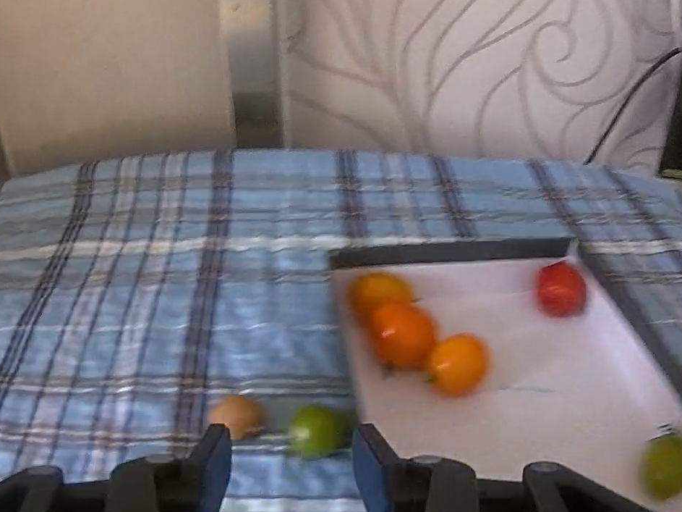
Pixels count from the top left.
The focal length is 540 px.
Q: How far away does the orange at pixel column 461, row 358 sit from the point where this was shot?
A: 26.1 cm
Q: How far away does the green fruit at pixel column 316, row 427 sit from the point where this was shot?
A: 24.6 cm
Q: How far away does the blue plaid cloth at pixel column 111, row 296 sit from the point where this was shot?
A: 35.8 cm
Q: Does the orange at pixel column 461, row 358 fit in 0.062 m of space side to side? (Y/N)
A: Y
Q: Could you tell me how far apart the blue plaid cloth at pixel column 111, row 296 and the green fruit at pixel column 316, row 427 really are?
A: 18.7 cm
